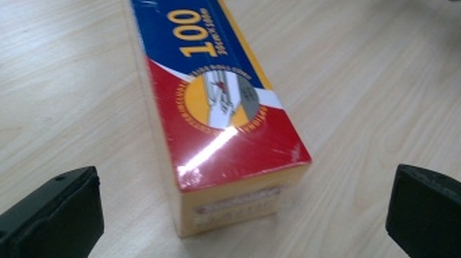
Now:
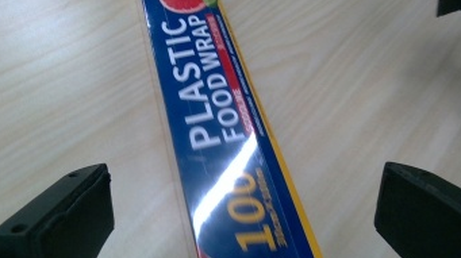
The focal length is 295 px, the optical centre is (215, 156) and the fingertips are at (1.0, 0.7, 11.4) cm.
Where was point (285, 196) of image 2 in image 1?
[228, 28]
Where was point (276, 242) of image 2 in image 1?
[217, 52]
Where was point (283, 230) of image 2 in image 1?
[224, 45]
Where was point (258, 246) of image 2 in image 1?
[200, 54]
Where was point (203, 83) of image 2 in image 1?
out of view
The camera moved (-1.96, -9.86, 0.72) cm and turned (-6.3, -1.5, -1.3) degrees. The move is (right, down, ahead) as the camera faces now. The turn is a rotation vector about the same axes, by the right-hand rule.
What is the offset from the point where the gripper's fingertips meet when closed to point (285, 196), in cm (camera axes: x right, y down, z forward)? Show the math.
Match in image 1: (228, 28)
Lens distortion: small
Corrected for the turn = (228, 28) rotated by (6.3, 1.5, 1.3) degrees = (240, -12)
Disparity in y = -12 - 196 = -208 px
Pixels from centre = -12 - 156 = -168 px
Depth = (focal length * move down - pixels from centre * move ahead) / disparity = (295 * (-9.86) - (-168) * 0.72) / (-208) = (-2908.7 - (-120.96)) / (-208) = -2787.74 / (-208) = 13.4 cm
Right of the camera = (x - centre x) * depth / focal length = (285 - 215) * 13.4 / 295 = 3.2 cm
Down from the camera = (y - centre y) * depth / focal length = (196 - 156) * 13.4 / 295 = 1.8 cm
Offset = (right, down, depth) - fingertips = (3.2, 1.8, 13.4) - (1.0, 0.7, 11.4) = (2.2, 1.1, 2.0) cm
If I closed now, would that point be between the fingertips? no
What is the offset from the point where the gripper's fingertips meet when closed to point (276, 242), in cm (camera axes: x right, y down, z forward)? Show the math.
Match in image 1: (217, 52)
Lens distortion: small
Corrected for the turn = (217, 52) rotated by (6.3, 1.5, 1.3) degrees = (228, 14)
Disparity in y = 14 - 242 = -228 px
Pixels from centre = 14 - 156 = -142 px
Depth = (focal length * move down - pixels from centre * move ahead) / disparity = (295 * (-9.86) - (-142) * 0.72) / (-228) = (-2908.7 - (-102.24)) / (-228) = -2806.46 / (-228) = 12.3 cm
Right of the camera = (x - centre x) * depth / focal length = (276 - 215) * 12.3 / 295 = 2.5 cm
Down from the camera = (y - centre y) * depth / focal length = (242 - 156) * 12.3 / 295 = 3.6 cm
Offset = (right, down, depth) - fingertips = (2.5, 3.6, 12.3) - (1.0, 0.7, 11.4) = (1.5, 2.9, 0.9) cm
If I closed now, would that point be between the fingertips? no
